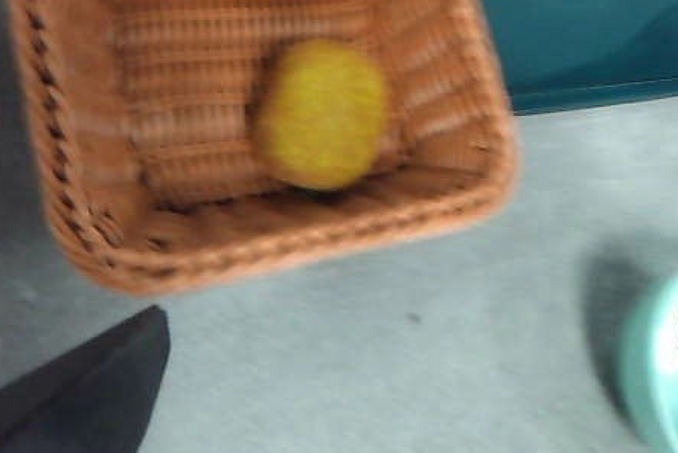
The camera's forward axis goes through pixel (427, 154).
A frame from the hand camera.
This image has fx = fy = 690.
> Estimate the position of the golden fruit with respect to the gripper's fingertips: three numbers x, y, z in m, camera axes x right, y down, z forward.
(-0.047, -0.048, 0.176)
